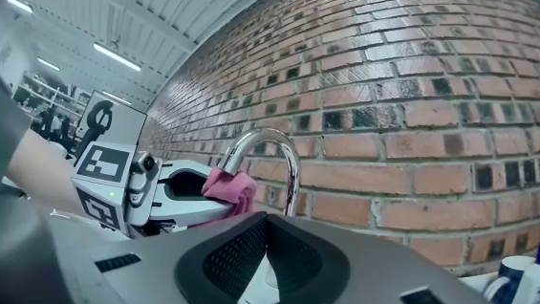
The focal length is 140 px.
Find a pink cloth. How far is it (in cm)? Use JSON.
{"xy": [237, 189], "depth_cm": 16.1}
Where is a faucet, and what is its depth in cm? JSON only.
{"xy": [249, 138], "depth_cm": 17.7}
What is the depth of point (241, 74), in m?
0.619
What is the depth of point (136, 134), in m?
2.290
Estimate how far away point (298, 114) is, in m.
0.369
